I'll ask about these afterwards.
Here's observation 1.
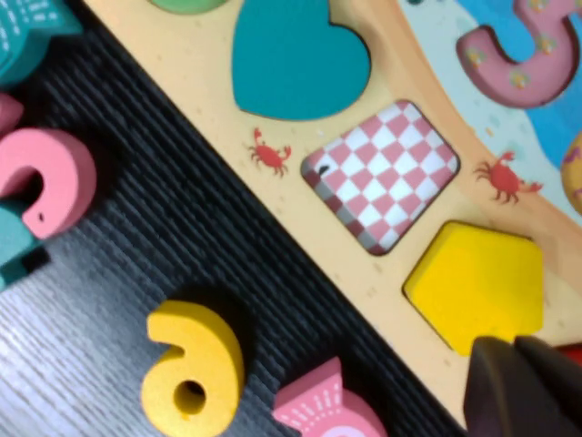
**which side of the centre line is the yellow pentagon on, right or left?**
right

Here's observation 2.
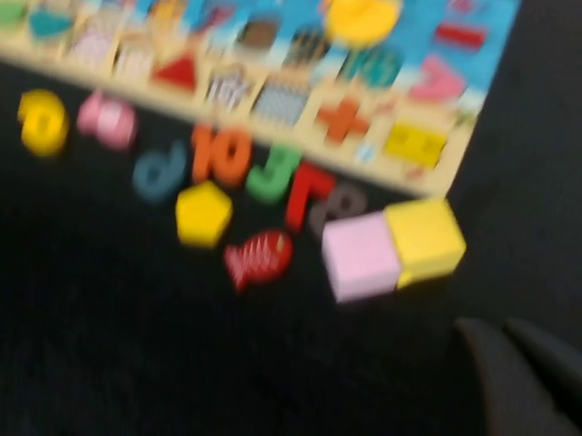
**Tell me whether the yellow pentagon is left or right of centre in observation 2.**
left

